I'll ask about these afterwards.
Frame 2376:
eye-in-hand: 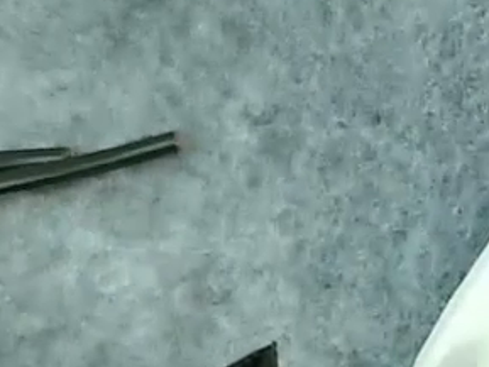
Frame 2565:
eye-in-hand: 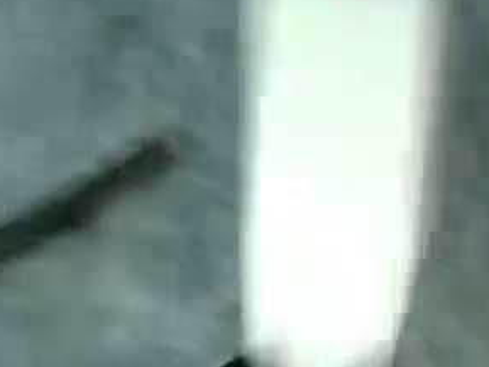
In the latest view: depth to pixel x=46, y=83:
0.15 m
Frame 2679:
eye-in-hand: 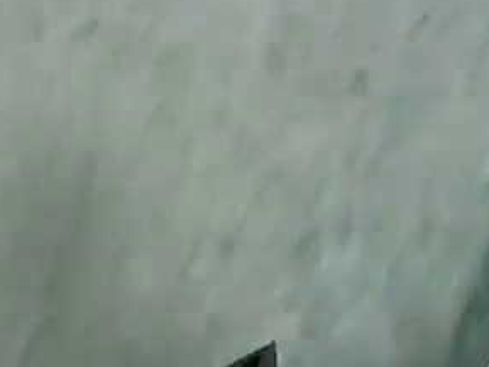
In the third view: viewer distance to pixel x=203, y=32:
0.19 m
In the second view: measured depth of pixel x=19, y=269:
0.16 m
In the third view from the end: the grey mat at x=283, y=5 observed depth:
0.15 m
